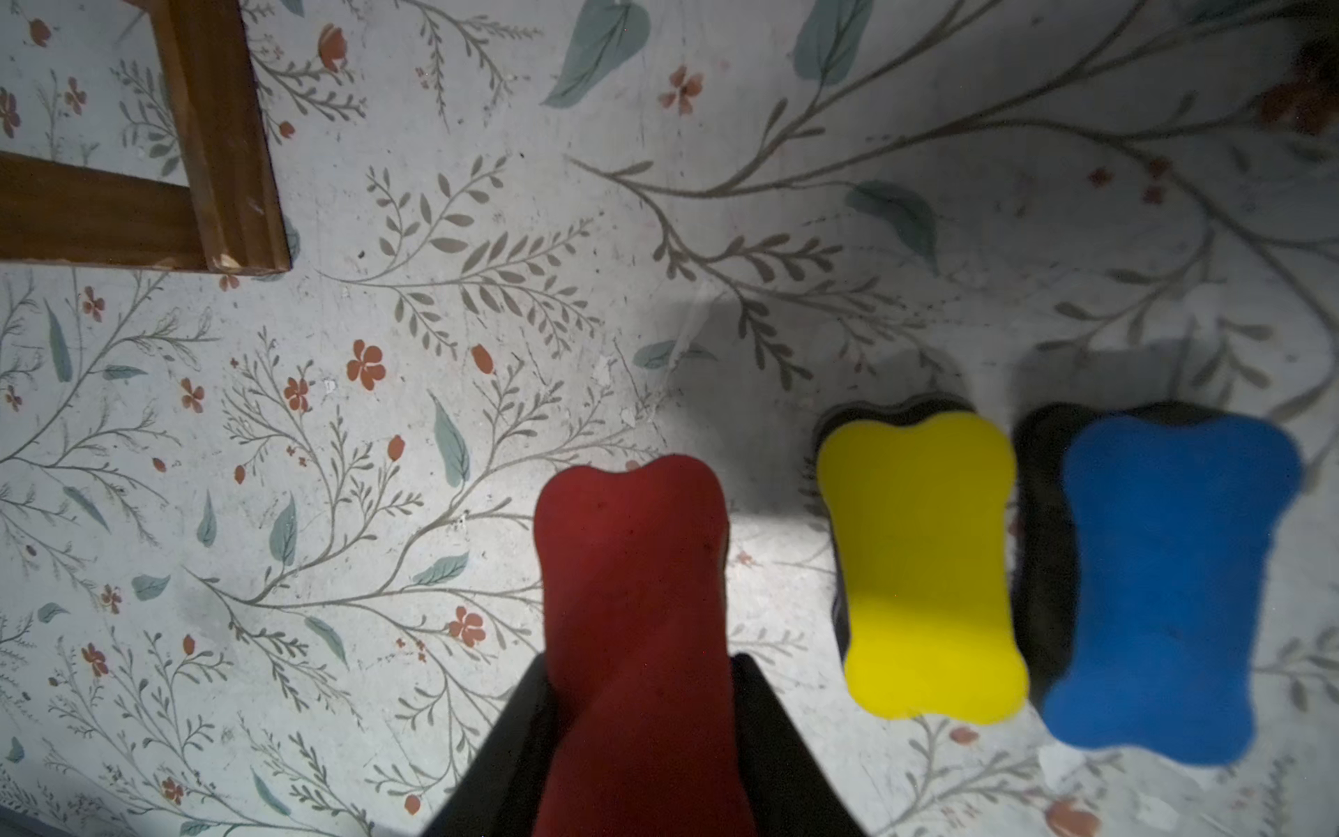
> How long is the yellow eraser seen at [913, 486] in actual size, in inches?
2.6
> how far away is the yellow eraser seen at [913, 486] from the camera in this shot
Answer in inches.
4.2
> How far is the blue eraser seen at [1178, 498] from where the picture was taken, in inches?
3.6
